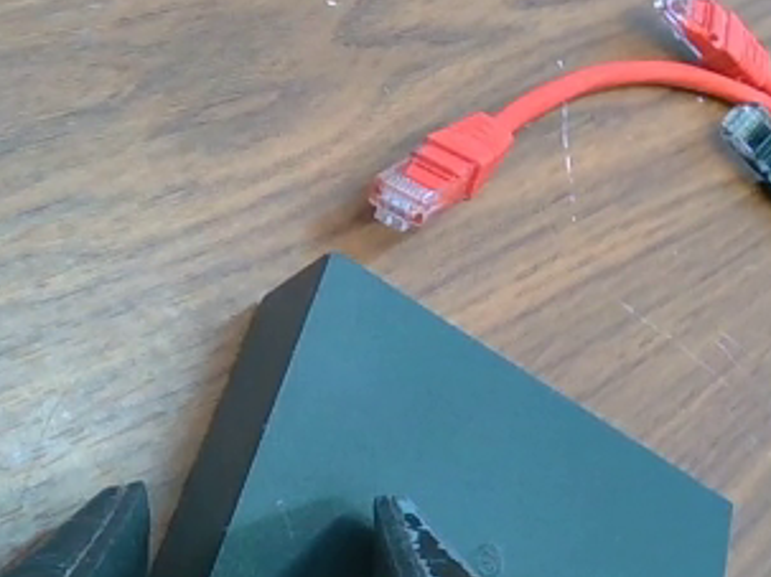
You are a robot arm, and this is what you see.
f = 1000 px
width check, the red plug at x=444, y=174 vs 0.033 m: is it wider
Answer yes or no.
no
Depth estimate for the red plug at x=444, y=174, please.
about 0.194 m
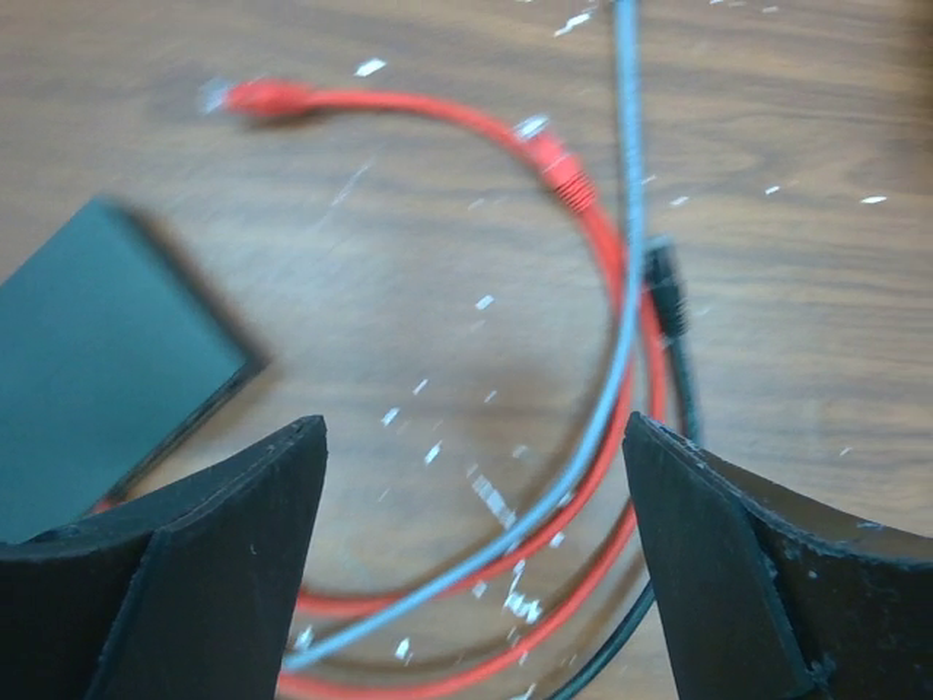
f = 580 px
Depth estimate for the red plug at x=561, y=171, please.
about 0.243 m
